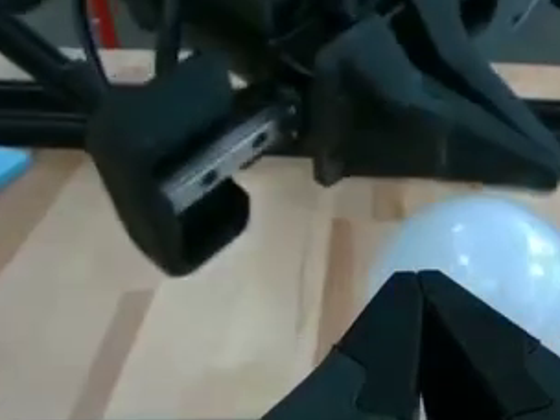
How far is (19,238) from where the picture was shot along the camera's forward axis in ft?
1.289

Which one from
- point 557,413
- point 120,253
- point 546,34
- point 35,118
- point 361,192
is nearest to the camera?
point 557,413

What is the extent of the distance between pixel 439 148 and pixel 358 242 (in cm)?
18.8

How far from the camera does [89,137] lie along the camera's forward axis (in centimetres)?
15.5

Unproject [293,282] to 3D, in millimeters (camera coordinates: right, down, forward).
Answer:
(9, 41, 343)

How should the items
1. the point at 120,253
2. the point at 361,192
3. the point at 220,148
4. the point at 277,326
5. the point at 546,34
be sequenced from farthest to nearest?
the point at 546,34 > the point at 361,192 > the point at 120,253 > the point at 277,326 > the point at 220,148

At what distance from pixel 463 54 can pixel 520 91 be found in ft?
1.235

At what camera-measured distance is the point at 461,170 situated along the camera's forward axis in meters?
0.183

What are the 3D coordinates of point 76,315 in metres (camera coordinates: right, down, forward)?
(-0.105, 0.055, 0.337)

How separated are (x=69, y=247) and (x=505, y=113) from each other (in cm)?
28.9

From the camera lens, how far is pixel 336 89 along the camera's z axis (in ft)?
0.579

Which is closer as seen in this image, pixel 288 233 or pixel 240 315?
pixel 240 315

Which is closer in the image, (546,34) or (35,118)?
(35,118)

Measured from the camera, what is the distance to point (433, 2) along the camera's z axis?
0.603ft

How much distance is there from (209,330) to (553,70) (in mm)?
425

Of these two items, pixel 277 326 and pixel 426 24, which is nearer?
pixel 426 24

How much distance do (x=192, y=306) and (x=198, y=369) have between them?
4.2 centimetres

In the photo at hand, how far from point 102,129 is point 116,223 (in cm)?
25.4

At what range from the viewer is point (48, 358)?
31.5 cm

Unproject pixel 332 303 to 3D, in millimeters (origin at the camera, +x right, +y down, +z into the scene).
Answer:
(30, 50, 328)

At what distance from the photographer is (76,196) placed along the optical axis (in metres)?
0.425

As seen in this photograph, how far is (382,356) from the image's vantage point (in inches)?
2.83

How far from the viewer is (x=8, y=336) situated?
329mm
